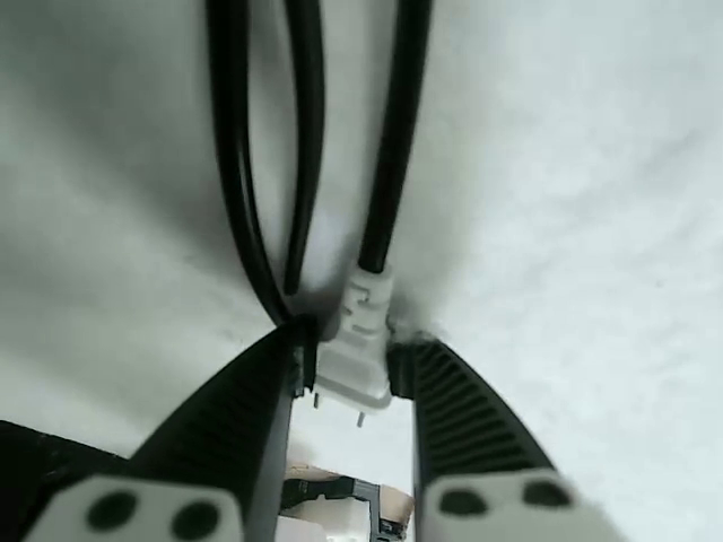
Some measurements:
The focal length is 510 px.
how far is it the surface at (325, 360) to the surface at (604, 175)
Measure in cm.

7.3 centimeters

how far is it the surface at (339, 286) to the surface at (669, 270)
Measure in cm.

6.2 centimeters

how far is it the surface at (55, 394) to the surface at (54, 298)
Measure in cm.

6.3 centimeters

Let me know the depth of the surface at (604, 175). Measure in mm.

79 millimeters

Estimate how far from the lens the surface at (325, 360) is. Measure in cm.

12.3 centimeters

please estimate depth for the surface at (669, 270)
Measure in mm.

93 millimeters

